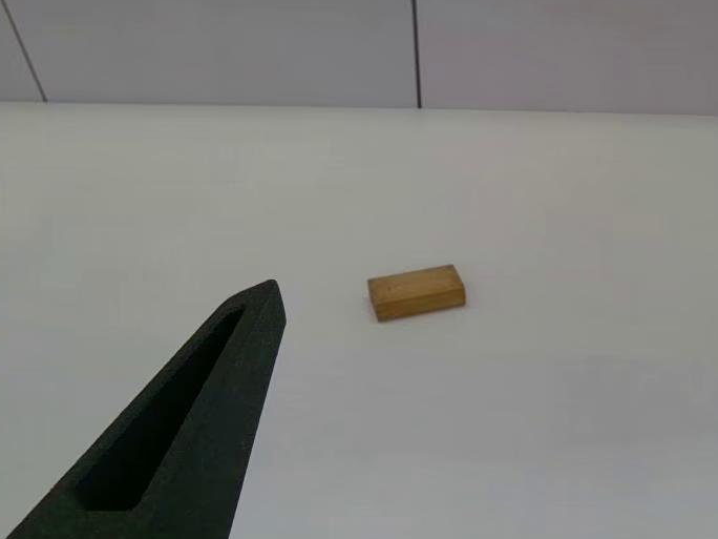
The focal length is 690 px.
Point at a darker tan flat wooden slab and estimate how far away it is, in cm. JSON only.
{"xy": [416, 292], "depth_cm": 44.7}
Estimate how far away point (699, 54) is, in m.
0.625
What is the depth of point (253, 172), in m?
0.598
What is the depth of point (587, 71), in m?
0.645
